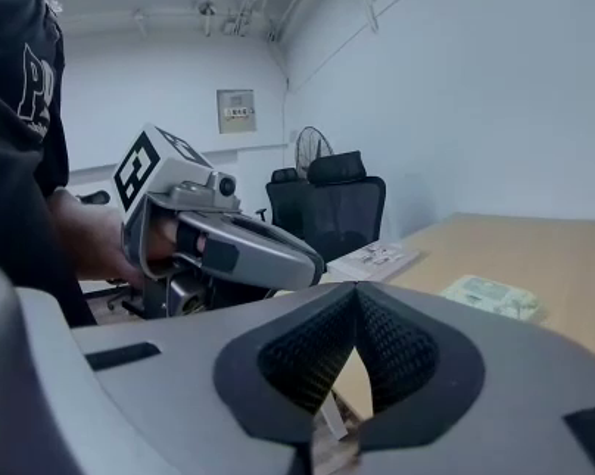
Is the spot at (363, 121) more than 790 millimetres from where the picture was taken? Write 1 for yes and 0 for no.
1
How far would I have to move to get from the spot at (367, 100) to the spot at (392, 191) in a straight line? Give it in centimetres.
My estimate is 72.2 centimetres.
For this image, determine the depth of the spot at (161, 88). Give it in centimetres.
That's 222.5 centimetres.
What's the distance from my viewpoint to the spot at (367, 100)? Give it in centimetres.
The spot at (367, 100) sits about 136.4 centimetres away.
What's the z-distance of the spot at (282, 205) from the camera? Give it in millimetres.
Roughly 2770 millimetres.
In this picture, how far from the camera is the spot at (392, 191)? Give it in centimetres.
Somewhere near 142.5 centimetres.
